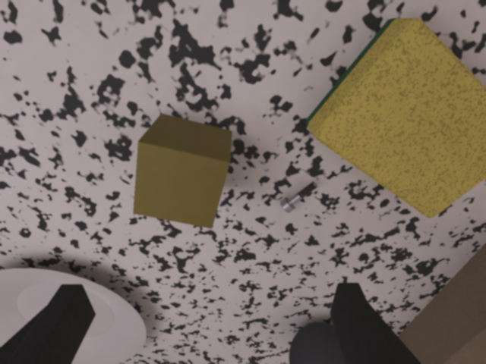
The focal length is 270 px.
Comparing the block at pixel (182, 170) and the surface at (213, 343), the more distant object is the surface at (213, 343).
The distance from the camera to the surface at (134, 157) is 19 centimetres.
Straight-line distance, the sponge at pixel (409, 117) to the block at pixel (182, 170): 13 centimetres.
The range from the camera to the bolt at pixel (296, 197) is 20 centimetres.
